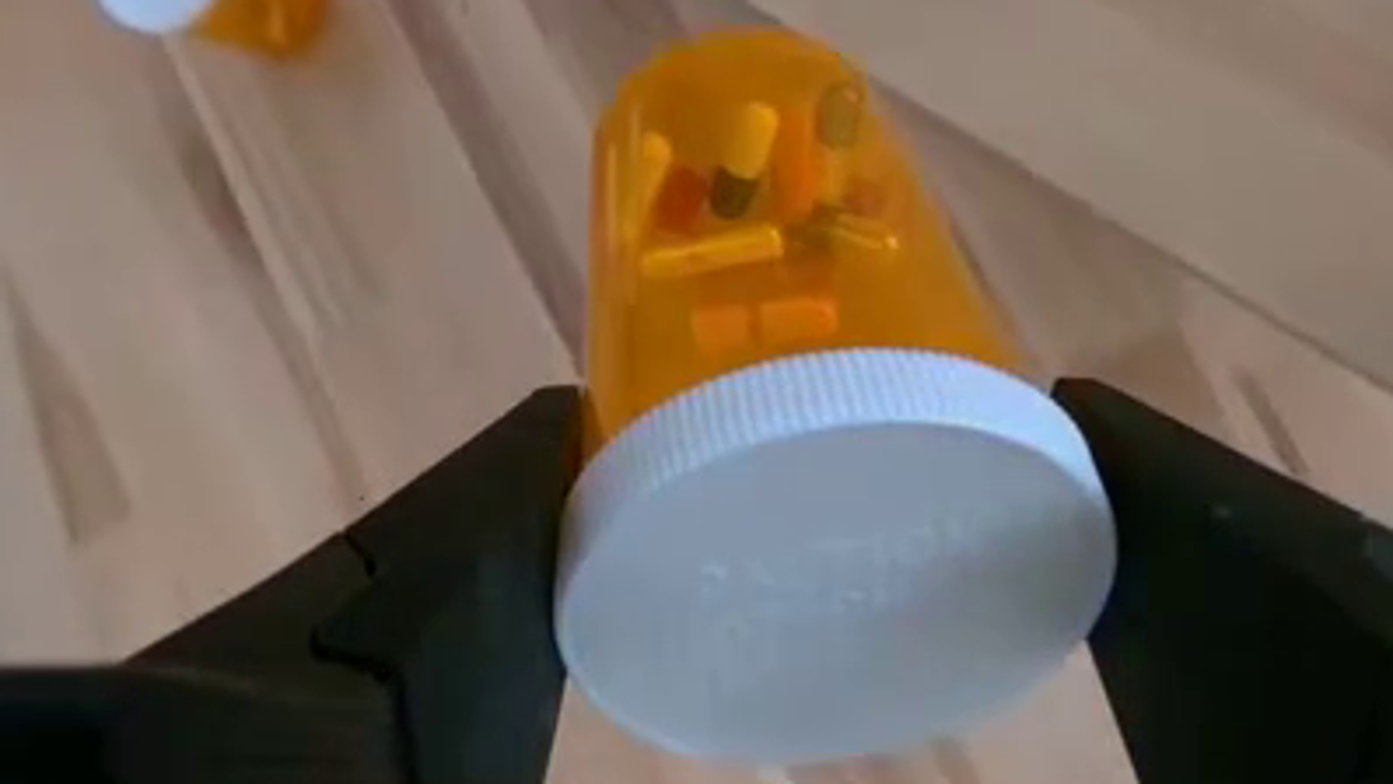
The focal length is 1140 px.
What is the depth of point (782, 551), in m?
0.08
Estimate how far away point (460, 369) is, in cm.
38.6
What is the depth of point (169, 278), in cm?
41.7
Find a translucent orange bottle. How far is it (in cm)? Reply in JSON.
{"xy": [834, 544], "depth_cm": 8.4}
